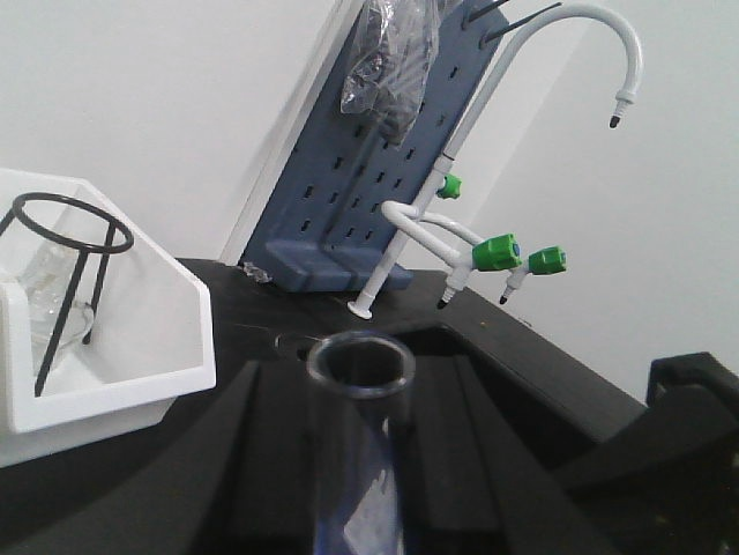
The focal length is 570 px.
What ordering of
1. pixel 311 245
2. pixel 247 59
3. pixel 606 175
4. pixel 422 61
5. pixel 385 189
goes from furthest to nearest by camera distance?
pixel 606 175
pixel 385 189
pixel 311 245
pixel 422 61
pixel 247 59

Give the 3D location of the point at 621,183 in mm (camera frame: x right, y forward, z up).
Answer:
(585, 1273, 156)

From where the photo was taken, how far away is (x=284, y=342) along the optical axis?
28.22 inches

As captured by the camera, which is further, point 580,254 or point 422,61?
point 580,254

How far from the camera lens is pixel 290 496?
77mm

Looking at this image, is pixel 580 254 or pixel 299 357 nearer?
pixel 299 357

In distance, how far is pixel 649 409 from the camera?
0.603 feet

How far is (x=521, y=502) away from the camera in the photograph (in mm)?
73

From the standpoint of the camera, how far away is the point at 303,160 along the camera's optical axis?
31.61 inches

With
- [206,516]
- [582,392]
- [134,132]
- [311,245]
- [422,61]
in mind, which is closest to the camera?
[206,516]

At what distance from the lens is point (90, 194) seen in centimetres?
49.8

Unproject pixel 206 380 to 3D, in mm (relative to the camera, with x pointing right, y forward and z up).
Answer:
(-108, 412, -91)

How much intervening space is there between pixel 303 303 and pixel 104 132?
372mm

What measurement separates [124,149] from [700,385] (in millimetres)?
618

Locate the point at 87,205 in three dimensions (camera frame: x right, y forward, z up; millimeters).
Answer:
(-208, 443, 38)

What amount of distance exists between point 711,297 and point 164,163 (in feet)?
3.570

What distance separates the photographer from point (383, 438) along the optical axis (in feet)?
0.297

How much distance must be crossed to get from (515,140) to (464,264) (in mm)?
786

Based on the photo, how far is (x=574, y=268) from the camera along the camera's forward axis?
1329mm

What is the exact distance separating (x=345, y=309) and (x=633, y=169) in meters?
0.757

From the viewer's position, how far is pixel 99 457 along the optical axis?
41.2 centimetres

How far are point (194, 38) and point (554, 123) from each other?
3.185 ft
